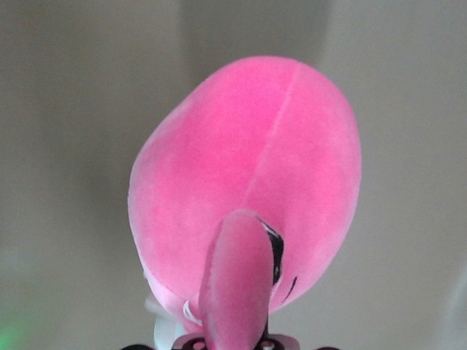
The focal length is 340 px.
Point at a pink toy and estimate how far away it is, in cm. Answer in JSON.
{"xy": [256, 153], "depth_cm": 16.6}
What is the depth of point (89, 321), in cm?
60.6
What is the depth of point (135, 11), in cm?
37.6
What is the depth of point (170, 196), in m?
0.166
